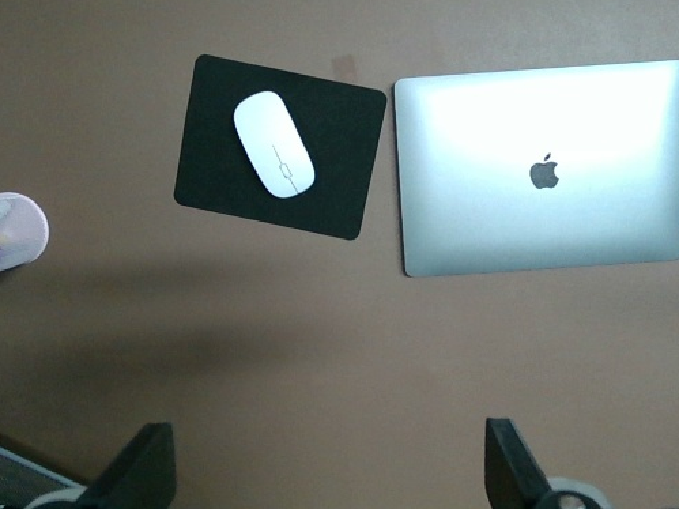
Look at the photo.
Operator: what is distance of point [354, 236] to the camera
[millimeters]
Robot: Around 575 mm.
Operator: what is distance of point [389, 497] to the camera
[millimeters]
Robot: Around 625 mm.
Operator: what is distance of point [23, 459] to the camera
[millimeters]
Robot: Around 615 mm.
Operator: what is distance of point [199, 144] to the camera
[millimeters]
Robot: Around 567 mm.
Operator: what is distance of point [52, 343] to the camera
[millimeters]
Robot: Around 619 mm.
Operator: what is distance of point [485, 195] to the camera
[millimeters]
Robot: Around 551 mm.
